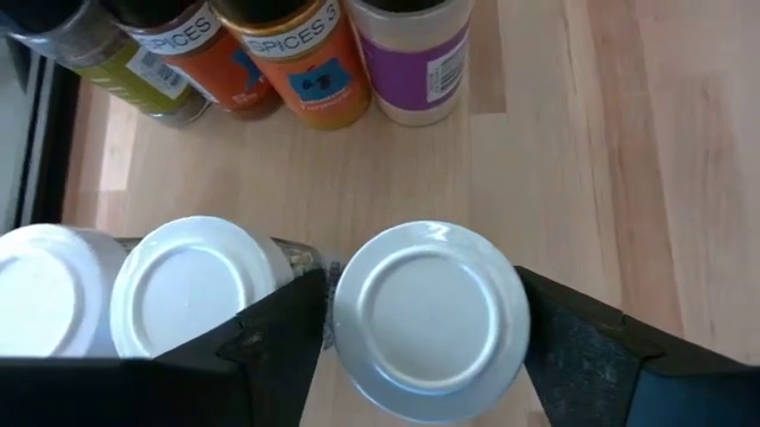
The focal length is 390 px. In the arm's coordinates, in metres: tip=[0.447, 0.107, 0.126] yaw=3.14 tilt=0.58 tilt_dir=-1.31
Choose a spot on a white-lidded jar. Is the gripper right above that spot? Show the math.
White-lidded jar: at (430, 320)
Spot straight below the gripper: (418, 283)
Error right in the image ≈ 0.005 m
Error up in the image ≈ -0.009 m
Image right, in the arm's axes = (cos(yaw), sin(yaw)) = (cos(3.14), sin(3.14)) = (-1.000, 0.002)
Image up, in the arm's axes = (-sin(yaw), cos(yaw)) = (-0.002, -1.000)
Move = error right · image right + error up · image up = 0.005 · (-1.000, 0.002) + (-0.009) · (-0.002, -1.000) = (-0.005, 0.009) m
Goal = tip + move = (0.447, 0.107) + (-0.005, 0.009) = (0.442, 0.116) m
Distance to move = √((-0.005)² + 0.009²) = 0.010 m
Lined up (within 0.02 m)? 0.010 < 0.02, so yes
